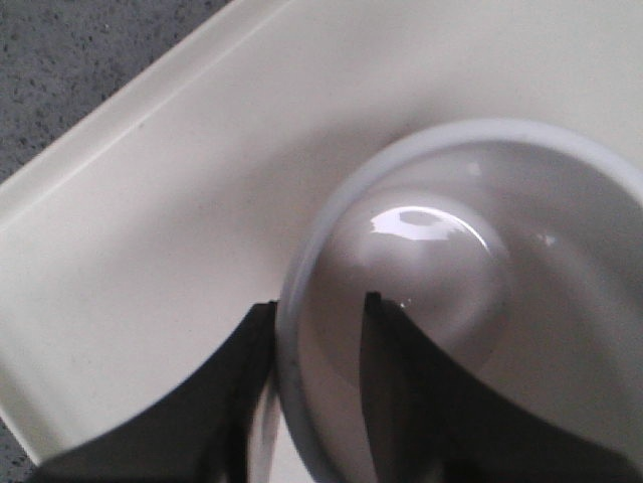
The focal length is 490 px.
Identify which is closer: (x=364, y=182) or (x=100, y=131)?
(x=364, y=182)

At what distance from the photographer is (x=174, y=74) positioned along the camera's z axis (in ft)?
0.63

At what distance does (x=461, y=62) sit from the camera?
194 mm

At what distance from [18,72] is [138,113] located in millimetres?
54

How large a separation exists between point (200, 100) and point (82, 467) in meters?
0.16

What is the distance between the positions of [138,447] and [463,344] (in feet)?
0.46

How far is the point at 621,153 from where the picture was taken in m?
0.19

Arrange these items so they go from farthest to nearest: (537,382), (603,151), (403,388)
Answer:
1. (537,382)
2. (603,151)
3. (403,388)

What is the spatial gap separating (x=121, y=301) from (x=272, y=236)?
2.55 inches

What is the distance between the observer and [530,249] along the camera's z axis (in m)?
0.16

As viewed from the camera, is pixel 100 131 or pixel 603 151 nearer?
pixel 603 151

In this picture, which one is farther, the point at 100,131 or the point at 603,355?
the point at 100,131

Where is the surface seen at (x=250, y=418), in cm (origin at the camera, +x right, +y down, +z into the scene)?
(-1.2, 3.3, 8.2)

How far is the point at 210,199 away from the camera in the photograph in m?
0.20

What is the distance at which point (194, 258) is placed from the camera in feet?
0.64

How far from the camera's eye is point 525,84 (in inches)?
7.57

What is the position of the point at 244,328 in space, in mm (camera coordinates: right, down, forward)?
(-16, 23, 104)

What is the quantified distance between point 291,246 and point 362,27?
0.297ft

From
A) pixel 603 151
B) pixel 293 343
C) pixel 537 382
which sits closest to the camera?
pixel 293 343

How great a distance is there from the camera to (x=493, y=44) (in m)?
0.19

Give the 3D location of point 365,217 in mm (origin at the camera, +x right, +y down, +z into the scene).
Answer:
(15, 0, 177)

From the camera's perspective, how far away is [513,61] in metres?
0.19

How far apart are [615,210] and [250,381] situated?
4.16 inches
